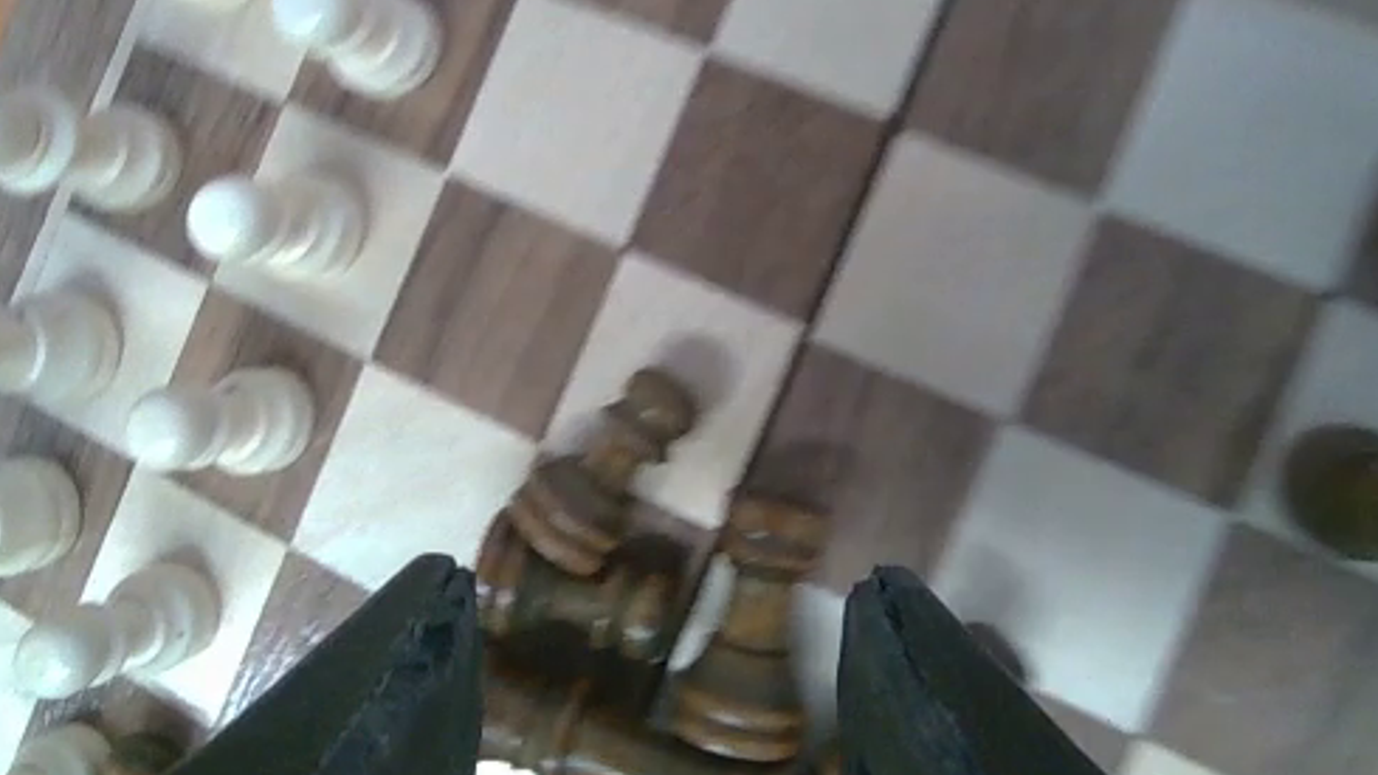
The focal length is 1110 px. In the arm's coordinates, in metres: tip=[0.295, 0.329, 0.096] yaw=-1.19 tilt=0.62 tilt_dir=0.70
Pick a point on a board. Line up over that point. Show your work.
Board: pixel (948, 111)
Going straight down, the gripper lands at: (751, 524)
Offset right in the image ~ 0.026 m
Offset up in the image ~ 0.053 m
Image right, in the arm's axes = (cos(yaw), sin(yaw)) = (cos(-1.19), sin(-1.19)) = (0.372, -0.928)
Image up, in the arm's axes = (-sin(yaw), cos(yaw)) = (0.928, 0.372)
Move = offset right * image right + offset up * image up = 0.026 * (0.372, -0.928) + 0.053 * (0.928, 0.372) = (0.059, -0.004) m
Target = tip + move = (0.295, 0.329) + (0.059, -0.004) = (0.354, 0.325) m
Distance to move = sqrt(0.059**2 + (-0.004)**2) = 0.059 m
Lined up already (within 0.02 m)? 0.059 >= 0.02, so no
